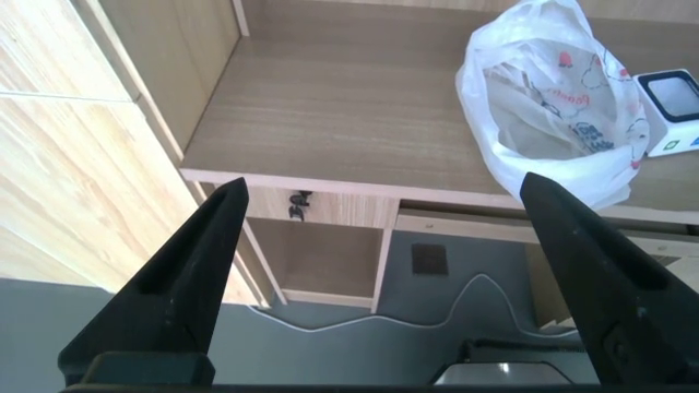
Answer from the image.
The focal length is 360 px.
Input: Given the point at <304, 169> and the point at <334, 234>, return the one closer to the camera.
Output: The point at <304, 169>.
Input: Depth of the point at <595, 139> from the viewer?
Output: About 21.1 inches.
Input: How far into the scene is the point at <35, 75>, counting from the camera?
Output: About 15.7 inches.
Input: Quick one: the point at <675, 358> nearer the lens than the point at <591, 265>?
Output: Yes.
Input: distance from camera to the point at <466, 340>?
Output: About 41.1 inches.
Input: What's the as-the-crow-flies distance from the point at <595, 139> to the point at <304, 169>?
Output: About 17.0 inches.
